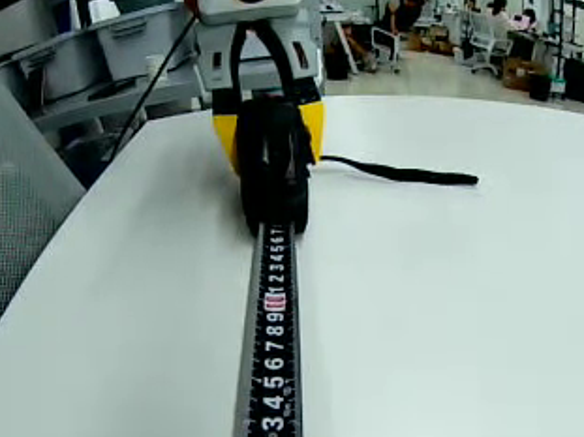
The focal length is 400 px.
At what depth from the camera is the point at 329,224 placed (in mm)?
282

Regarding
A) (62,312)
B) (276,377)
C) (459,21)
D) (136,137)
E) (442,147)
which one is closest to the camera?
(276,377)

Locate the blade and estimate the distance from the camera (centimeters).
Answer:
(273, 342), 17.1 centimeters

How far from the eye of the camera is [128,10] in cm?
119.1

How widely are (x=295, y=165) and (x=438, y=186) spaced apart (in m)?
0.144

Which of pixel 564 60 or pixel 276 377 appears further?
pixel 564 60

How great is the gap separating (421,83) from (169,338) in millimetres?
4287

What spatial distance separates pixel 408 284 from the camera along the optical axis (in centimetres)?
22.2

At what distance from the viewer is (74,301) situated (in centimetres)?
23.1

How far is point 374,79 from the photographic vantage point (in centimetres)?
403.1

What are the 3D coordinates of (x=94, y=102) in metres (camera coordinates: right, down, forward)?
(-0.563, -0.367, 1.031)

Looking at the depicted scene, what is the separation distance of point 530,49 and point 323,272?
5119 mm

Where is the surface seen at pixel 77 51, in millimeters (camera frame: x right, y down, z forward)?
(-722, -625, 1161)

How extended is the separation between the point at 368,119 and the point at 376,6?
574.1cm

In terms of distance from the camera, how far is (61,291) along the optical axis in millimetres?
241

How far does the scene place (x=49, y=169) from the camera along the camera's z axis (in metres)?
0.360

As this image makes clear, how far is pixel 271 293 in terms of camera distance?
200 millimetres
